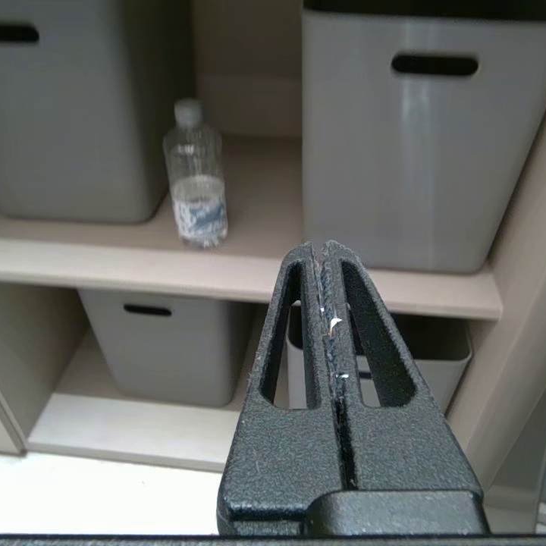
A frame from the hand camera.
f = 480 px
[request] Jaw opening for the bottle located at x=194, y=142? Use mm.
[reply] 66
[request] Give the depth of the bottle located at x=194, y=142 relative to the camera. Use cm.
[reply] 57.0
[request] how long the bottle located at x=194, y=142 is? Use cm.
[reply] 19.4
